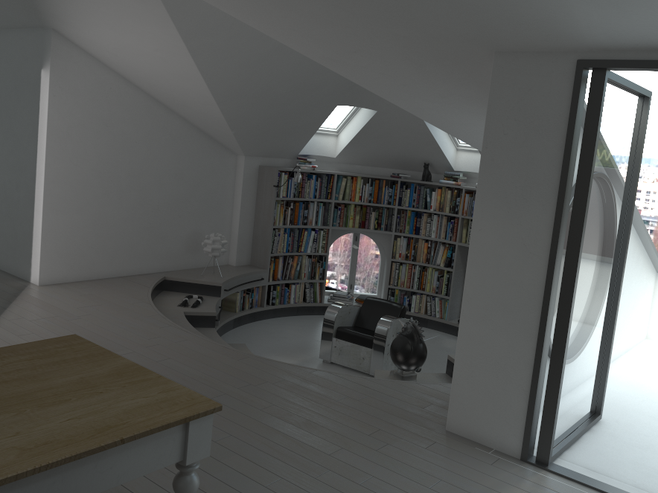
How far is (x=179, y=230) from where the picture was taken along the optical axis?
8.18 metres

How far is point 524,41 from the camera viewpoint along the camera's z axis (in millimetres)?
3767

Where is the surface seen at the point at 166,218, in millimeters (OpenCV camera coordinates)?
(-1959, -335, 7999)

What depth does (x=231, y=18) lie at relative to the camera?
553 cm

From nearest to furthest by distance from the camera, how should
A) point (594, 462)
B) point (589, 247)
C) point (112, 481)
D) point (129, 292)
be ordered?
point (112, 481) < point (594, 462) < point (129, 292) < point (589, 247)

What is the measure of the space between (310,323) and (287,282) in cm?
63

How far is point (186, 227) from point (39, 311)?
250 centimetres

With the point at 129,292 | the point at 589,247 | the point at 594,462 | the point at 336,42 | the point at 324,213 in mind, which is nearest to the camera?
the point at 594,462

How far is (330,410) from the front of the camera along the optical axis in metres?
4.51

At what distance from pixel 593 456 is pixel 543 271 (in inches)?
50.6

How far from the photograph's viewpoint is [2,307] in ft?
19.9

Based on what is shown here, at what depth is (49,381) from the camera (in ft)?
8.33

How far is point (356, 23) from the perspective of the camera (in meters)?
4.27

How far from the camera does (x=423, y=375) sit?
5.89 metres

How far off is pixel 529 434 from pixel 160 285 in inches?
195

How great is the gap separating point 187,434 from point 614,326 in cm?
337

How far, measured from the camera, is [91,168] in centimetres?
711

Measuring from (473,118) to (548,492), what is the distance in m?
2.70

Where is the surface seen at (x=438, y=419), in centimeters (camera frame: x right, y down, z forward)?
(74, 118, 453)

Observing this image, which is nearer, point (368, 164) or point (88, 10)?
point (88, 10)

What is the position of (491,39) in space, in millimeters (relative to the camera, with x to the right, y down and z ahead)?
(974, -1238, 3876)
